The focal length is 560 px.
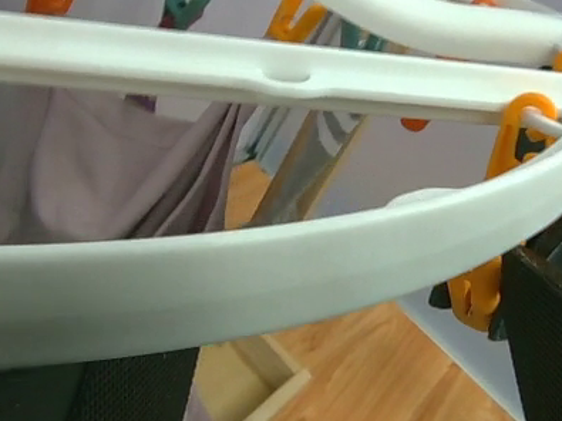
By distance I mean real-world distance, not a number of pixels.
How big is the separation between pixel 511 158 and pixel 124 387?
0.109 metres

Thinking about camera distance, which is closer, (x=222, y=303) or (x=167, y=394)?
(x=222, y=303)

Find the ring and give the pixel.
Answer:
[251, 262]

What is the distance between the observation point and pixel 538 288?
108 mm

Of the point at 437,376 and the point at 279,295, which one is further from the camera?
the point at 437,376

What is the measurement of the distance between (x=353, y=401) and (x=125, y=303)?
2.160 feet

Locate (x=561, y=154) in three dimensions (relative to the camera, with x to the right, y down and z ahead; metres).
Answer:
(0.063, -0.012, 0.117)

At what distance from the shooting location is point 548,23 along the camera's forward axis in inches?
6.80

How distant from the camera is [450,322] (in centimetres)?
85.3

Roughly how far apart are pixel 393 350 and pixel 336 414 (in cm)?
14.5

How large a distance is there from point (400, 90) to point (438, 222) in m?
0.048

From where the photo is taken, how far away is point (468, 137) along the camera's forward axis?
2.447 ft

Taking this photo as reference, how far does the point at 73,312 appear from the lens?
7.7 cm

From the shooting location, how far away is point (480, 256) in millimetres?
109

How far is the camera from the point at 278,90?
130mm

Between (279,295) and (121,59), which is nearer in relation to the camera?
(279,295)

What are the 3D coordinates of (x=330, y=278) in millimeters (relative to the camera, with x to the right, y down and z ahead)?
(8, 11, 90)

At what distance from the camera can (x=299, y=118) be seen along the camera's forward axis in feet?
2.961
